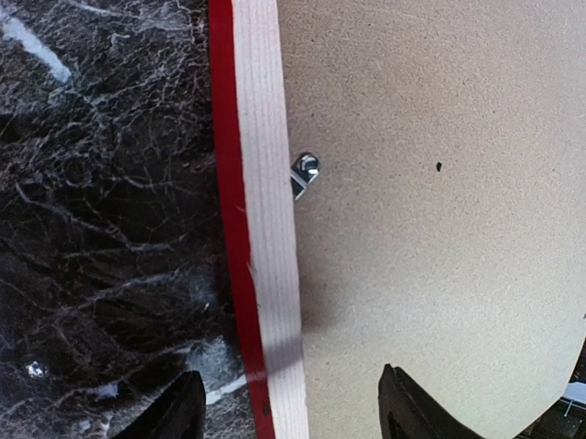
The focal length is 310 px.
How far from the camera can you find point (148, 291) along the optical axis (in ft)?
0.30

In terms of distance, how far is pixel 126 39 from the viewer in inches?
3.03

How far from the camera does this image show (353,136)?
0.395ft

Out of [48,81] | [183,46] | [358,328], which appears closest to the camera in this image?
[48,81]

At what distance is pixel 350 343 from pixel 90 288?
10.9 cm

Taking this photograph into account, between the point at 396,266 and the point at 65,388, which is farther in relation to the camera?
the point at 396,266

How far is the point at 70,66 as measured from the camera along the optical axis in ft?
0.23

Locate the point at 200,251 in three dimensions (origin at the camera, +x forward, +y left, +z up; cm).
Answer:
(10.1, 2.8, -1.0)

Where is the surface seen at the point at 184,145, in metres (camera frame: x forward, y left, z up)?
(0.093, 0.031, 0.023)

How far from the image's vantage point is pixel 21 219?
0.07 metres

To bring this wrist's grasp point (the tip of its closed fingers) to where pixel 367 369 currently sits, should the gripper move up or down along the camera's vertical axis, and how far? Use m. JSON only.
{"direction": "down", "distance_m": 0.021}

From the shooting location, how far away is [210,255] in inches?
4.03

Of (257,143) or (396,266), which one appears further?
(396,266)

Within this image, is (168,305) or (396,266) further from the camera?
(396,266)

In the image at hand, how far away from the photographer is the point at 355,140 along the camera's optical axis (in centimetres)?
12.1

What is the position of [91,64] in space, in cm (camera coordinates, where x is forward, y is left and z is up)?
(7.3, 5.7, 4.6)

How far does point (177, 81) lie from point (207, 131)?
0.063ft

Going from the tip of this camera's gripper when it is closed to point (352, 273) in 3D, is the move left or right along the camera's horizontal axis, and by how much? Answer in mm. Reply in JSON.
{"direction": "right", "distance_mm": 26}

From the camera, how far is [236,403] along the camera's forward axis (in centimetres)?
11.5

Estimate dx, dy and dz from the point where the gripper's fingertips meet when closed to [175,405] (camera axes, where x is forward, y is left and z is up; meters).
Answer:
(-0.022, 0.032, 0.005)

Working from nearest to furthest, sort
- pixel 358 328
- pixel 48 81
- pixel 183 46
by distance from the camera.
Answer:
1. pixel 48 81
2. pixel 183 46
3. pixel 358 328

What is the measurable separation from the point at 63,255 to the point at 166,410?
52mm

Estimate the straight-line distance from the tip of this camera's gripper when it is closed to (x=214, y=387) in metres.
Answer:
0.04

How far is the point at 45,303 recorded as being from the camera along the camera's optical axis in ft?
0.24

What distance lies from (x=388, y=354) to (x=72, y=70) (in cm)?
17.9

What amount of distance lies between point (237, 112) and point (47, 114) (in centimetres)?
5.9

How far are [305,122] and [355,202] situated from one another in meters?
0.04
